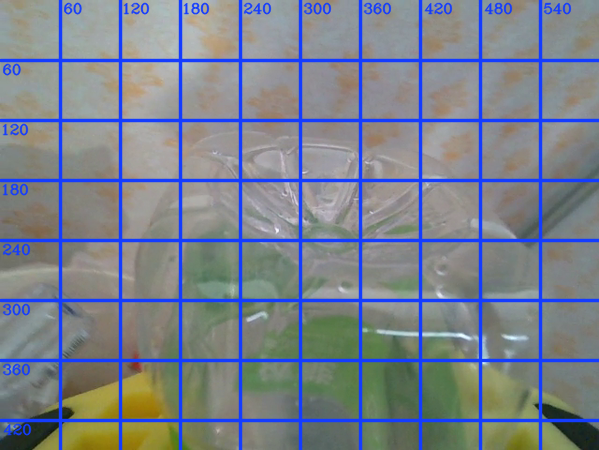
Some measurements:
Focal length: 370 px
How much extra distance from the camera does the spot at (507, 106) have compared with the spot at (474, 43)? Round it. Just about 9 centimeters.
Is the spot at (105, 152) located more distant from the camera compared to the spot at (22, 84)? yes
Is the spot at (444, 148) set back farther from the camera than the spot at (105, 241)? yes
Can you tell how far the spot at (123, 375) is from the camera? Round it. Depth: 34 centimeters.
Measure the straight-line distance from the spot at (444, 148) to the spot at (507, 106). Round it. I get 10 centimeters.
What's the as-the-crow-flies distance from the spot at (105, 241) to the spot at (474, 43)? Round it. roughly 48 centimeters
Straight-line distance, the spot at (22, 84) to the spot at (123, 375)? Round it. 27 centimeters or so.
